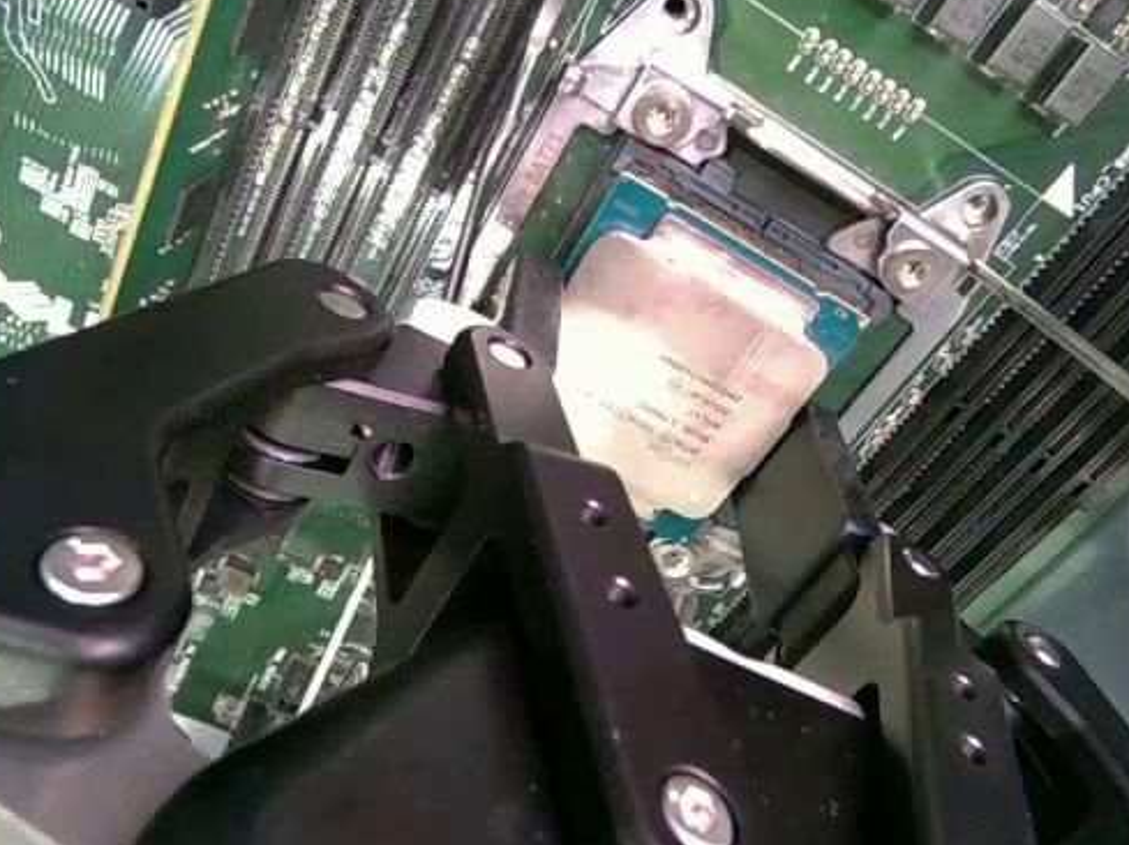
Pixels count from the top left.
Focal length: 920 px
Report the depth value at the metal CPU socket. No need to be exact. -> It's 148 mm away.
